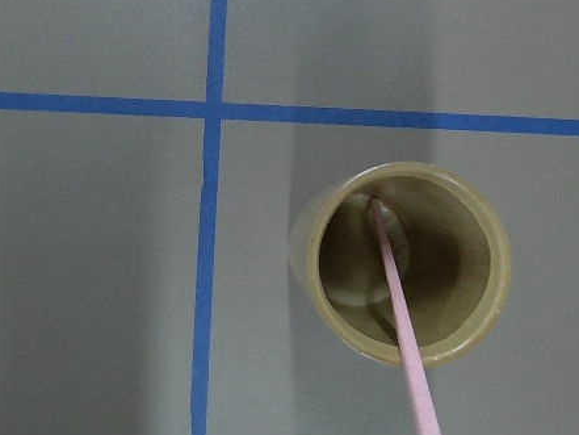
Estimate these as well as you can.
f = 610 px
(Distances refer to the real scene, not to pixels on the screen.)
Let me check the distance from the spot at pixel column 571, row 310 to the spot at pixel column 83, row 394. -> About 0.300 metres
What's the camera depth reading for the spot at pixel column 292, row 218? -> About 0.367 metres
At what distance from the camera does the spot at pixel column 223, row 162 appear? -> About 0.364 metres
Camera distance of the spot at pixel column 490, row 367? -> About 0.377 metres
